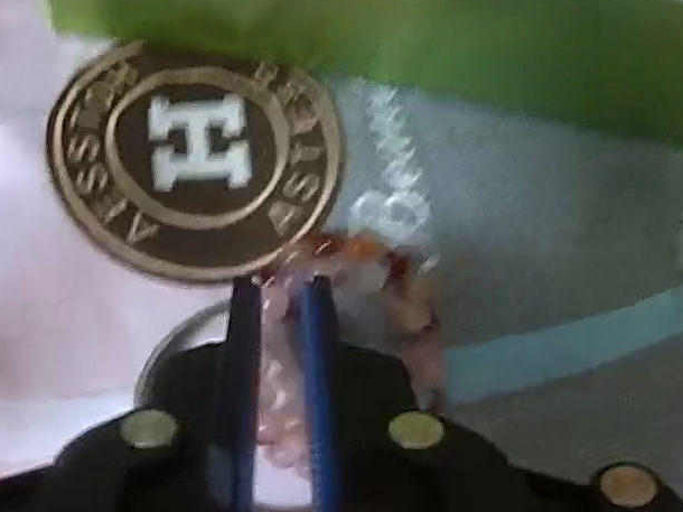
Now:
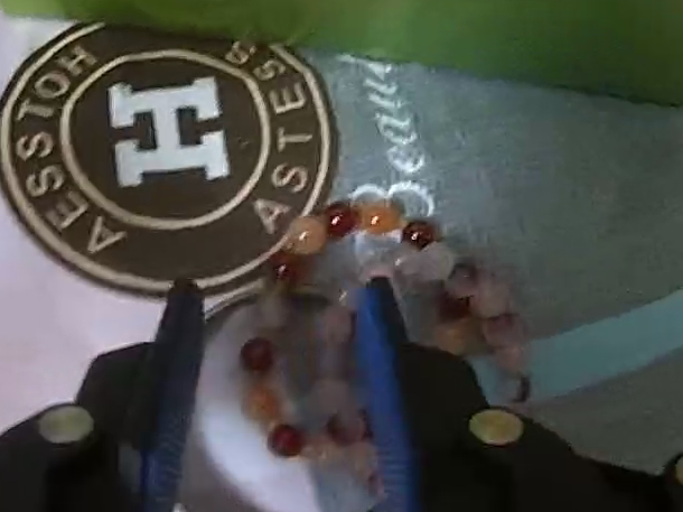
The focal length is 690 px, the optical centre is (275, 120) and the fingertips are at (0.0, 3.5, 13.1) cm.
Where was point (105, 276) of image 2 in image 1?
[142, 262]
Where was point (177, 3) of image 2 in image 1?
[210, 31]
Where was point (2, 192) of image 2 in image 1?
[54, 186]
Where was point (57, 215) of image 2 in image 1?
[102, 208]
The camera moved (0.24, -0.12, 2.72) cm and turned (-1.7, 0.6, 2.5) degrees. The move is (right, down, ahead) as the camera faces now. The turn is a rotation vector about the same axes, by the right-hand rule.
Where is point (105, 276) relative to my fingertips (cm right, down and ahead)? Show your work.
In image 1: (142, 262)
Lens distortion: small
Without the rotation = (142, 262) rotated by (1.7, -0.6, -2.5) degrees = (141, 247)
Disparity in x = 141 - 105 = 36 px
Pixels from centre = 141 - 275 = -134 px
Depth = (focal length * move right - pixels from centre * move ahead) / disparity = (690 * 0.24 - (-134) * 2.72) / 36 = (165.6 - (-364.48)) / 36 = 530.08 / 36 = 14.7 cm
Right of the camera: about -3.8 cm
Down from the camera: about 3.4 cm
Offset = (right, down, depth) - fingertips = (-3.8, 3.4, 14.7) - (0.0, 3.5, 13.1) = (-3.8, -0.1, 1.6) cm
Would the fingertips close on that exact spot? no
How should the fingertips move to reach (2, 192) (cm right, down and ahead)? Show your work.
In image 1: (54, 186)
Lens distortion: too large to triangulate
Depth: about 14.7 cm
Right of the camera: about -6.2 cm
Down from the camera: about 1.6 cm
Offset = (right, down, depth) - fingertips = (-6.2, 1.6, 14.7) - (0.0, 3.5, 13.1) = (-6.2, -1.9, 1.6) cm
Would the fingertips close on that exact spot? no
